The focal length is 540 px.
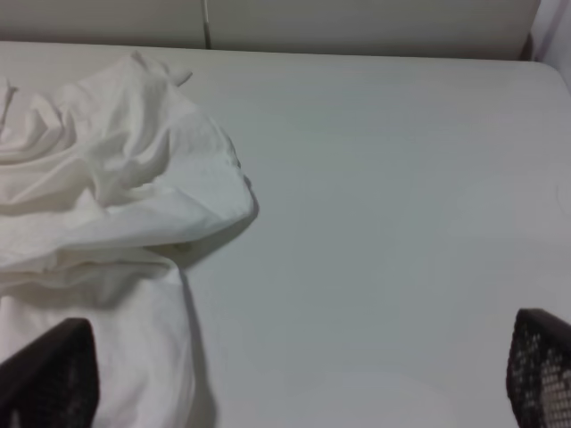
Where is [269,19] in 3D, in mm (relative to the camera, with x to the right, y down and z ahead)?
(-16, -243, 661)

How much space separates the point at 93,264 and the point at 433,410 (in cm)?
26.5

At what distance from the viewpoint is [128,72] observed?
60.9 cm

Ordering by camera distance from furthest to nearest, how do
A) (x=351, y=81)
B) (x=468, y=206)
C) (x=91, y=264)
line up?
1. (x=351, y=81)
2. (x=468, y=206)
3. (x=91, y=264)

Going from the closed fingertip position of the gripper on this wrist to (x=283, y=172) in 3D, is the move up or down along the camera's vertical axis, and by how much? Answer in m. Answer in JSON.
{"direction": "up", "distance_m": 0.075}

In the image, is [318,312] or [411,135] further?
[411,135]

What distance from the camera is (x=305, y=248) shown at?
0.462m

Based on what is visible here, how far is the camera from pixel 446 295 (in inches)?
17.00

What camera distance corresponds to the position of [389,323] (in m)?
0.414

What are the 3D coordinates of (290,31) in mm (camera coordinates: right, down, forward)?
(9, -232, 672)

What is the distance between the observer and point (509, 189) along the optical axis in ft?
1.683

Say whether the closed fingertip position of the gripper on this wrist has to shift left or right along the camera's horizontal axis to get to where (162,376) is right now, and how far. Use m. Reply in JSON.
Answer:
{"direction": "left", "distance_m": 0.084}

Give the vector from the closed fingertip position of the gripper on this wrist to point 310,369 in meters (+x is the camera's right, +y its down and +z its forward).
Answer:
(0.015, 0.078, 0.269)

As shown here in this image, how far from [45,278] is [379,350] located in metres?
0.247

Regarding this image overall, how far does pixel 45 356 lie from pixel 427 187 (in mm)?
456

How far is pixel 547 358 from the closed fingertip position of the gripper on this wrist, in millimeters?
49

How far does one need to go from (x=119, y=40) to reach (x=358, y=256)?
1.435ft

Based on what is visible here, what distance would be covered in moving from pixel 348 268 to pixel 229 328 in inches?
4.36

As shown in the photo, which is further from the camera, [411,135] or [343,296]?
[411,135]

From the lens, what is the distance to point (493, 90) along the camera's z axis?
0.621 m

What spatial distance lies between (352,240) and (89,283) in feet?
0.712

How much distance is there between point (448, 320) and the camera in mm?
417

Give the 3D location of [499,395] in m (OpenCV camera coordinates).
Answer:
(0.150, 0.123, 0.377)

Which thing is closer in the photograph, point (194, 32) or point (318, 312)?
point (318, 312)

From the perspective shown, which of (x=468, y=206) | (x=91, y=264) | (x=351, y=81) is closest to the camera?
(x=91, y=264)

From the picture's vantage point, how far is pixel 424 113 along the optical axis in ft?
1.940

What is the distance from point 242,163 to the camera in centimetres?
53.4
